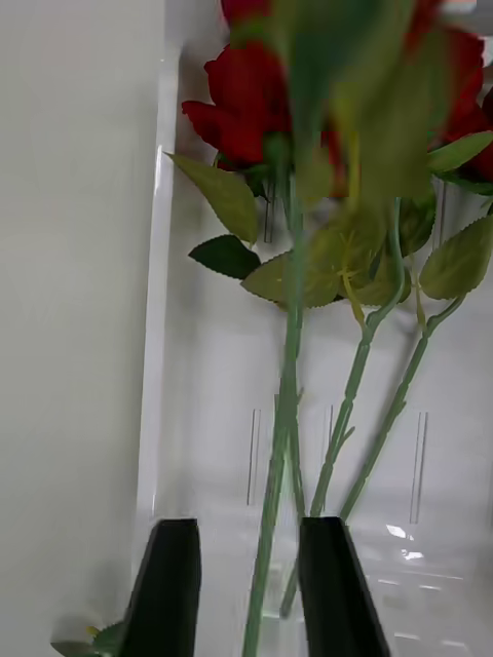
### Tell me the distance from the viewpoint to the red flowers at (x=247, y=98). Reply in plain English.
The estimated depth of the red flowers at (x=247, y=98) from the camera is 19.7 centimeters.

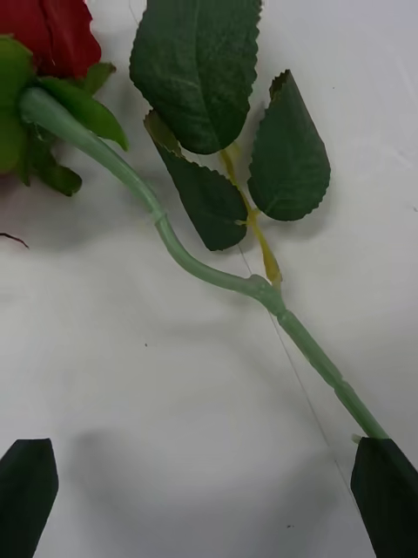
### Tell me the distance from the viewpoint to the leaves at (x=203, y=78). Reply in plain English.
The estimated depth of the leaves at (x=203, y=78) from the camera is 9.5 centimeters.

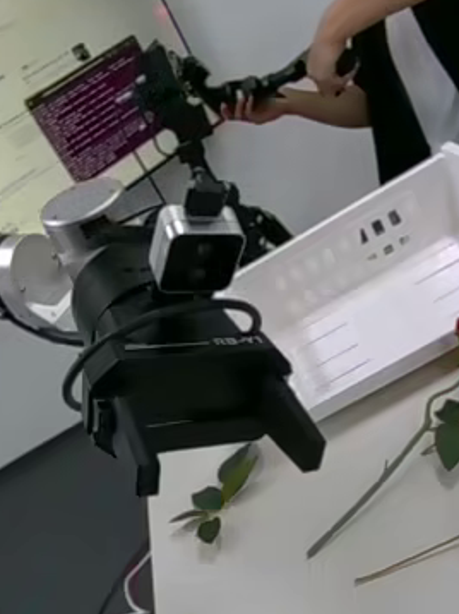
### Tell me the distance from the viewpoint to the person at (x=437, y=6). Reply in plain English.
The estimated depth of the person at (x=437, y=6) from the camera is 120.0 centimeters.

